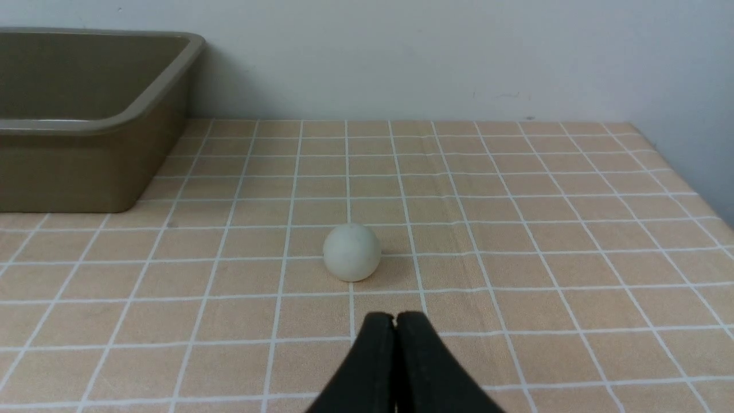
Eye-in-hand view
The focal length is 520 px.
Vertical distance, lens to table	23.7 cm
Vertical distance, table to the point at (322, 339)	0.0 cm
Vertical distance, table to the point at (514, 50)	8.0 cm
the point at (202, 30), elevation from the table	9.7 cm
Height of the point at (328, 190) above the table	0.0 cm
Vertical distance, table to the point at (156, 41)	9.2 cm
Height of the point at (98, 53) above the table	8.0 cm
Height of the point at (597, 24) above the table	10.7 cm
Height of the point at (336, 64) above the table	6.4 cm
